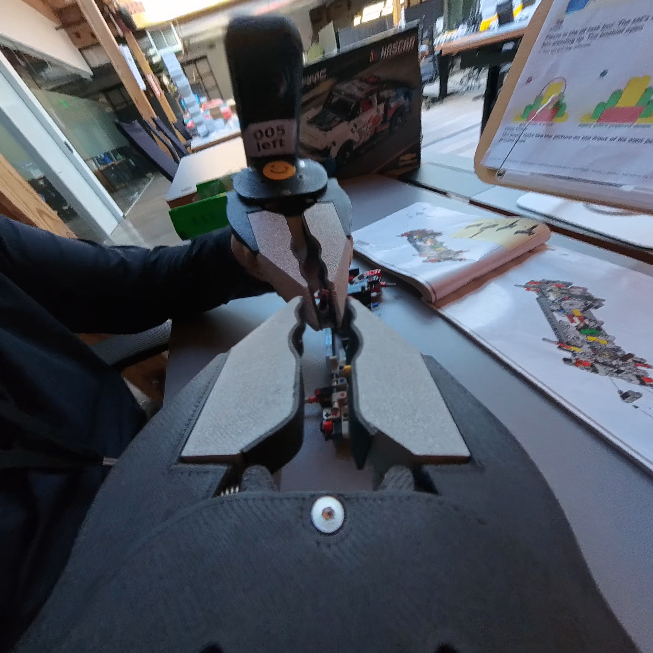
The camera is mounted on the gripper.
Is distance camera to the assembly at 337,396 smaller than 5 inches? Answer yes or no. no
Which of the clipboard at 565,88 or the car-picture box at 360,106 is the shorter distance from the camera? clipboard
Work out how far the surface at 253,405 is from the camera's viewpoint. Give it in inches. 3.0
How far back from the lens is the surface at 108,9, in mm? 4467
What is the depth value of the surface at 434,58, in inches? 169.2
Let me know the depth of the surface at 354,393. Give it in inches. 3.1
